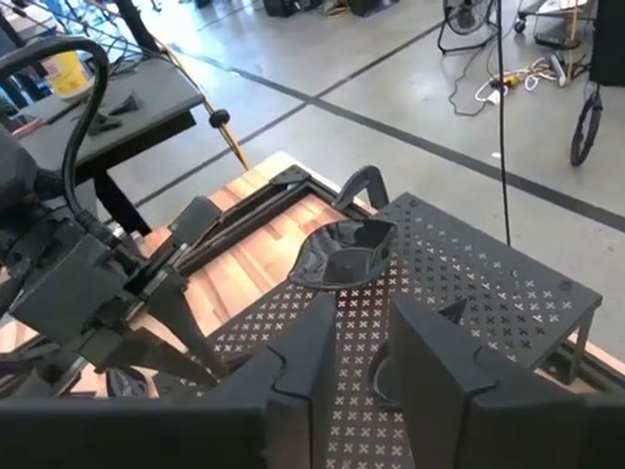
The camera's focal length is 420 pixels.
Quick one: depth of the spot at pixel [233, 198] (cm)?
The z-distance from the camera to the spot at pixel [233, 198] is 81.8 cm.
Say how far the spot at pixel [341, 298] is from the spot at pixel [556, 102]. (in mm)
The spot at pixel [556, 102] lies at a distance from the spot at pixel [341, 298] of about 2294 mm.
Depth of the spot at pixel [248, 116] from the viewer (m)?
In camera coordinates, the spot at pixel [248, 116] has a depth of 3.236 m.
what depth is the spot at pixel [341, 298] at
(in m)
Measured from the camera, the spot at pixel [341, 298] is 0.388 m away.
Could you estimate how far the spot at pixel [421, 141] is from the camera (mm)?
The camera sees the spot at pixel [421, 141] at a depth of 2293 mm.
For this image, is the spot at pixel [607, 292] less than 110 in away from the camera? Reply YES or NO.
YES
